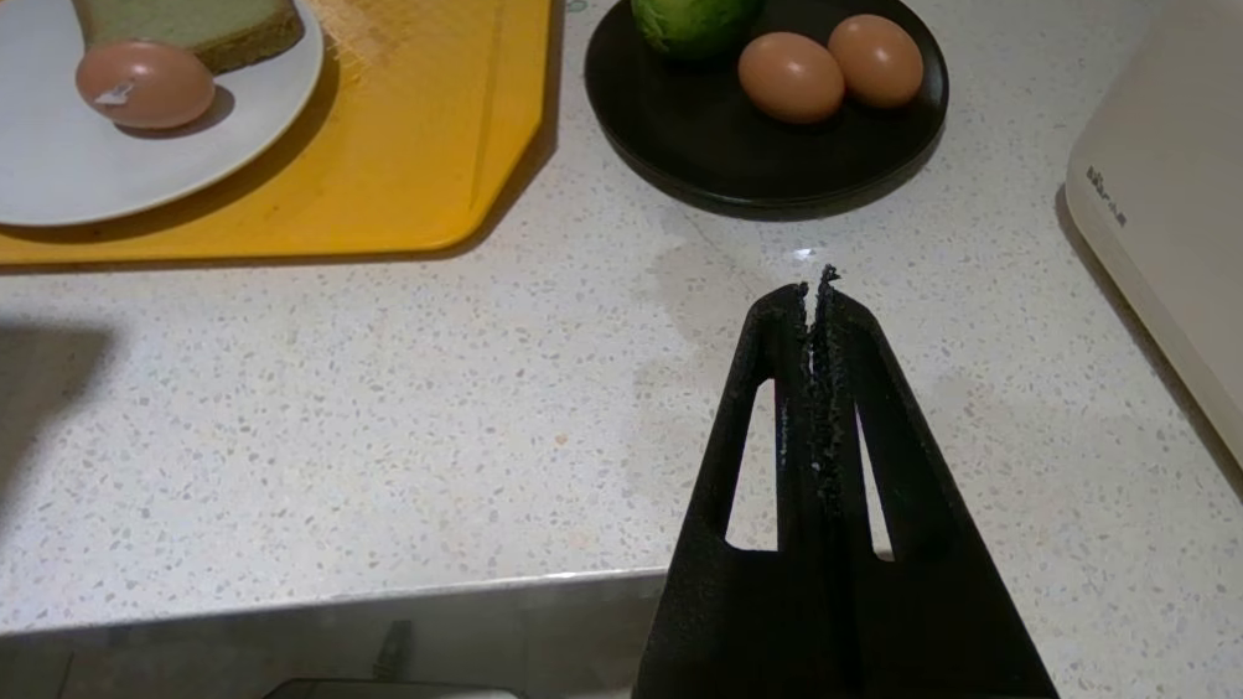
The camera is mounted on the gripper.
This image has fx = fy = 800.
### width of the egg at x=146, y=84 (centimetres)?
My estimate is 4.1 cm.

